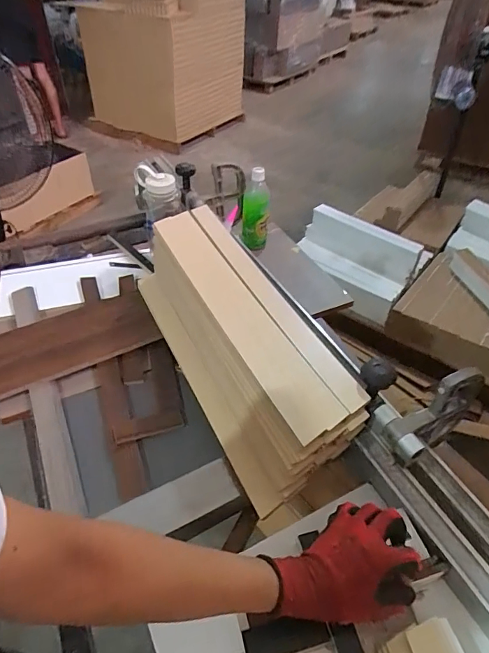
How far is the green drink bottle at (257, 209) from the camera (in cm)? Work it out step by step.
Opposite edges: (257, 166), (254, 251)
Physical size ≈ 21.4 cm
Size in pixels = √((257 − 254)² + (251 − 166)²) = 85 px
Focal length ≈ 420 px
Distance = focal length × physical size ÷ size in pixels = 420 × 21.4 ÷ 85 = 105.7 cm
